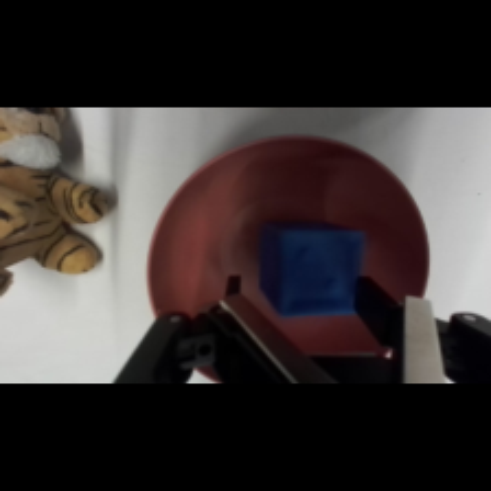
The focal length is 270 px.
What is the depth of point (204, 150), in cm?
19.6
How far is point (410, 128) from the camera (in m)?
0.199
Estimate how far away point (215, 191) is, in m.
0.174
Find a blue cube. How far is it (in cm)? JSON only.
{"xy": [305, 270], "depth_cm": 15.5}
